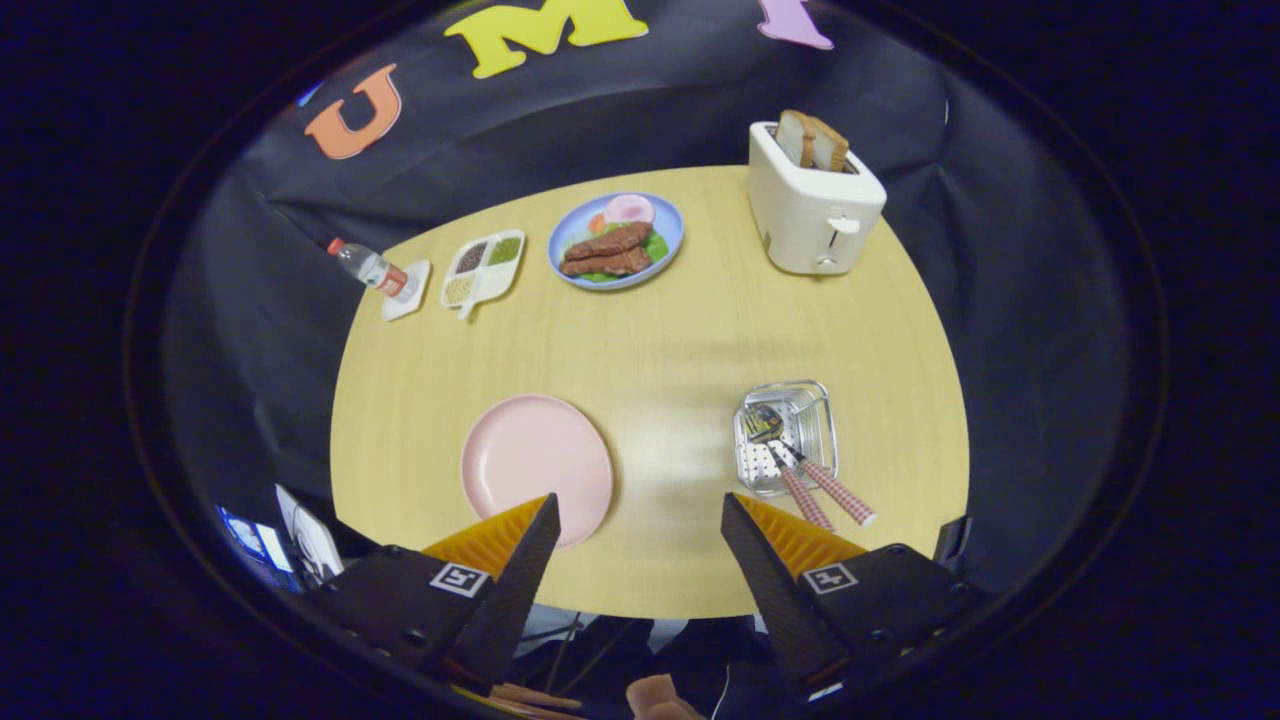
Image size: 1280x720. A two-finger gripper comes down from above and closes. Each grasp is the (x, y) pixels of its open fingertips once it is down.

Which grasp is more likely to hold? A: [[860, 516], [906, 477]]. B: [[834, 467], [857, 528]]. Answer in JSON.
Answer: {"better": "B", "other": "finger_hits_object"}

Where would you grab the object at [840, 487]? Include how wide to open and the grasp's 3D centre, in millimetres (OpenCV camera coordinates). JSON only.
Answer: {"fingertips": [[817, 504], [850, 479]], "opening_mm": 35, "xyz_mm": [143, 112, 199]}

